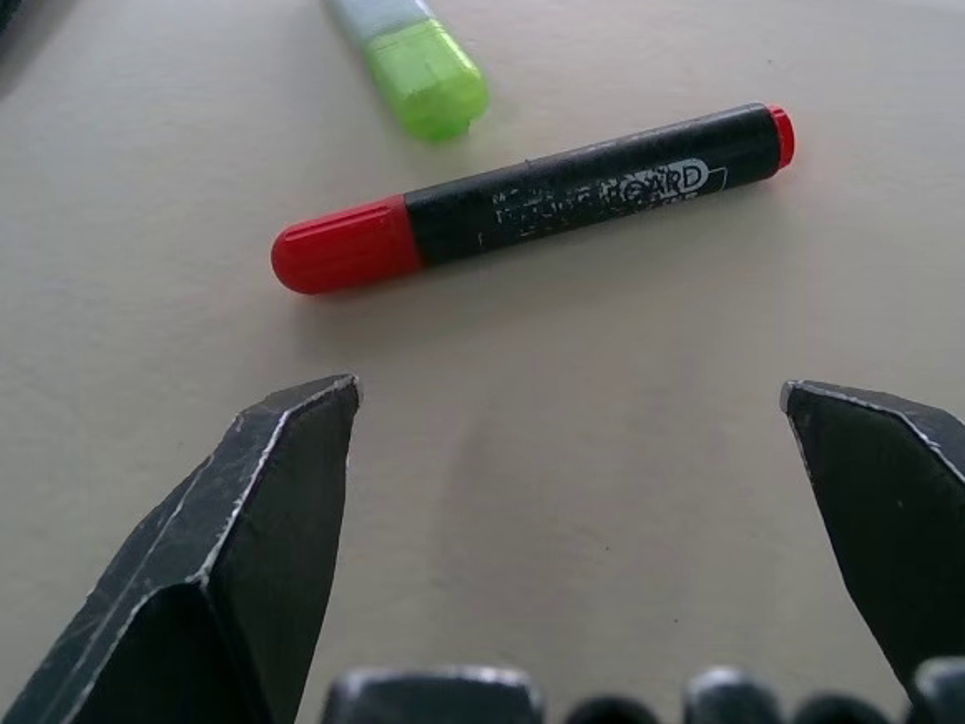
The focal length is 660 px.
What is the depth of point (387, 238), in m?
0.147
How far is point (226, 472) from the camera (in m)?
0.066
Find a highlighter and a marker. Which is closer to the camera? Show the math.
Highlighter: at (399, 32), depth ≈ 18.3 cm
Marker: at (527, 198), depth ≈ 15.2 cm
Comparison: 15.2 < 18.3
Answer: marker
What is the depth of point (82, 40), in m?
0.208
